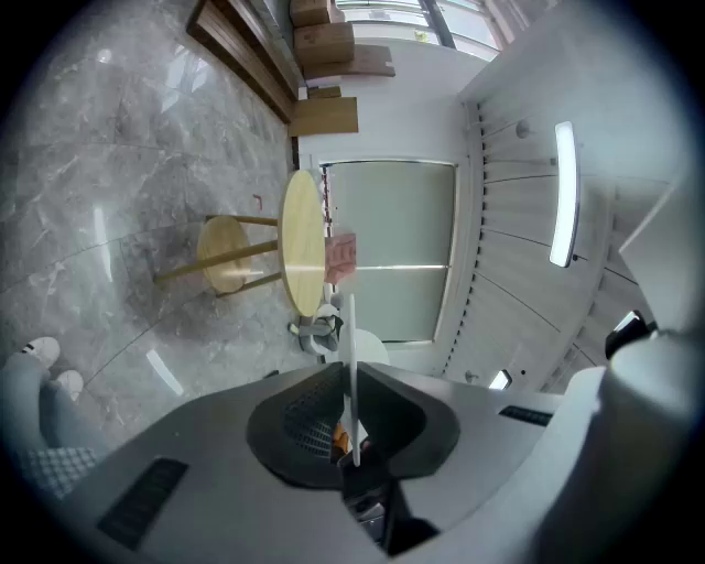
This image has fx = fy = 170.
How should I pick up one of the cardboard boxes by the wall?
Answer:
Support it from underneath with both hands.
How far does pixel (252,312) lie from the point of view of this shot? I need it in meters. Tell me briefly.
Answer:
The camera is separated from pixel (252,312) by 1.254 m.
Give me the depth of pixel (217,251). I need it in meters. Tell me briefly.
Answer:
Pixel (217,251) is at a depth of 0.621 m.
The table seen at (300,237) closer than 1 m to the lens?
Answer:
Yes.
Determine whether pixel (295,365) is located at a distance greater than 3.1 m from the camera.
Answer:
No.
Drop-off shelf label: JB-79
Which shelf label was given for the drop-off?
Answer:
The drop-off shelf label is JB-79.
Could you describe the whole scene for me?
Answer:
This is a sideways, wide-angle view of a bright indoor room with a shiny grey marble-look floor and white walls. A round light-wood table stands near the wall, with cardboard boxes stacked further along. Part of a gripper fills the lower part of the view, and someone's legs and white shoes show at the edge.
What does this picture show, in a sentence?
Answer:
It shows a sideways fisheye view from a gripper of a bright room with furniture, cardboard boxes and a person standing at the edge.
